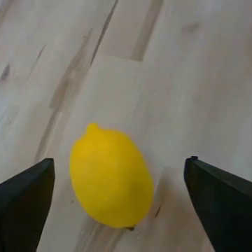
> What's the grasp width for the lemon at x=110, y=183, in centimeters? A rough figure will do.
Around 6 centimeters
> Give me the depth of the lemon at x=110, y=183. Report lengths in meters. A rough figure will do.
Around 0.13 meters
